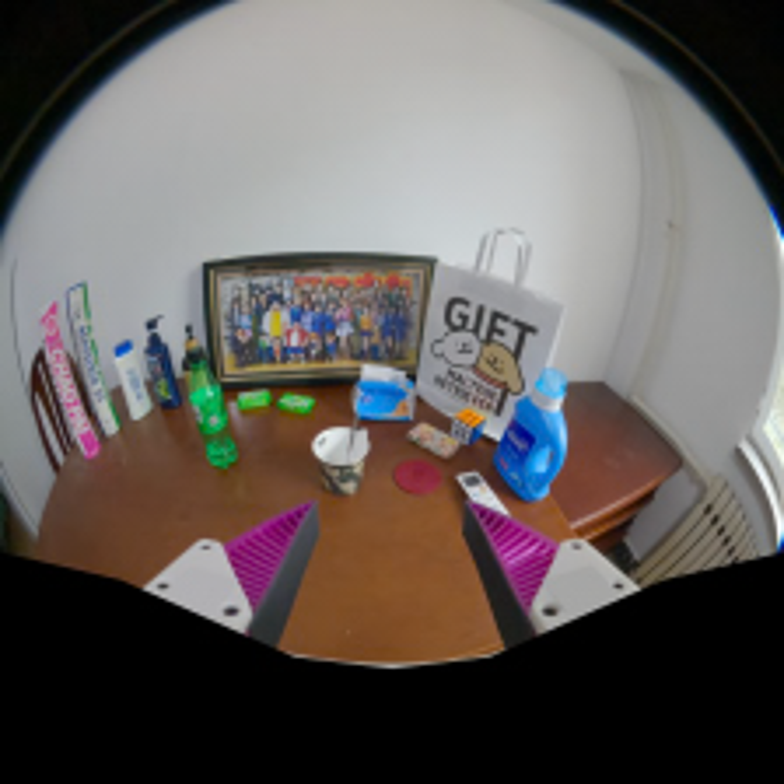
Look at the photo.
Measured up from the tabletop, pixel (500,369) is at 0.173 m.
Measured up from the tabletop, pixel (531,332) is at 0.274 m.
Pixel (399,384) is 0.088 m above the tabletop.
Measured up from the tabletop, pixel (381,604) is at 0.000 m.
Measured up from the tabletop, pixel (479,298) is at 0.302 m.
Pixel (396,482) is 0.000 m above the tabletop.
